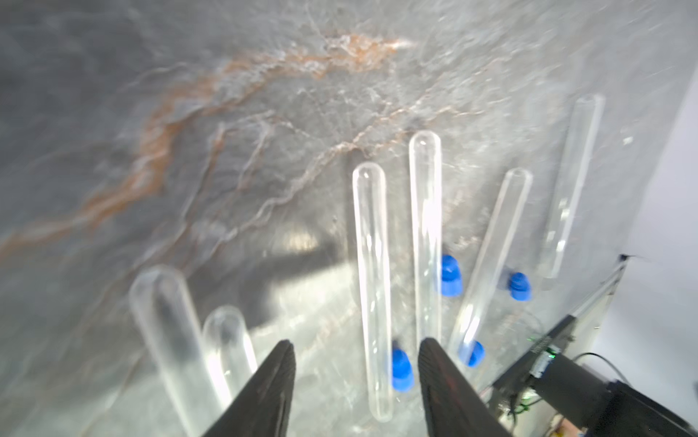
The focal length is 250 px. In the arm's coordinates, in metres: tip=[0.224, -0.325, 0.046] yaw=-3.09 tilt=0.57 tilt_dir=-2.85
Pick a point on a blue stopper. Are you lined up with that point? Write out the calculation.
Blue stopper: pixel (452, 281)
Going straight down, the gripper lands at: (321, 310)
Gap right in the image: about 0.080 m
Gap up in the image: about -0.006 m (measured parallel to the ground, though from here the point appears above the landing spot)
Image right, in the arm's axes = (cos(yaw), sin(yaw)) = (cos(-3.09), sin(-3.09)) = (-0.999, -0.052)
Image up, in the arm's axes = (-sin(yaw), cos(yaw)) = (0.052, -0.999)
Move = gap right * image right + gap up * image up = 0.080 * (-0.999, -0.052) + (-0.006) * (0.052, -0.999) = (-0.080, 0.002) m
Target = tip + move = (0.224, -0.325) + (-0.080, 0.002) = (0.144, -0.323) m
Length of the move = sqrt((-0.080)^2 + 0.002^2) = 0.080 m
Lined up (within 0.02 m)? 0.080 >= 0.02, so no
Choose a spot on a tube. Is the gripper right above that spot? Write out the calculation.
Tube: pixel (369, 176)
Going straight down, the gripper lands at: (321, 310)
Gap right in the image: about 0.026 m
Gap up in the image: about 0.058 m
Image right, in the arm's axes = (cos(yaw), sin(yaw)) = (cos(-3.09), sin(-3.09)) = (-0.999, -0.052)
Image up, in the arm's axes = (-sin(yaw), cos(yaw)) = (0.052, -0.999)
Move = gap right * image right + gap up * image up = 0.026 * (-0.999, -0.052) + 0.058 * (0.052, -0.999) = (-0.023, -0.059) m
Target = tip + move = (0.224, -0.325) + (-0.023, -0.059) = (0.201, -0.384) m
Length of the move = sqrt((-0.023)^2 + (-0.059)^2) = 0.063 m
Lined up (within 0.02 m)? 0.063 >= 0.02, so no
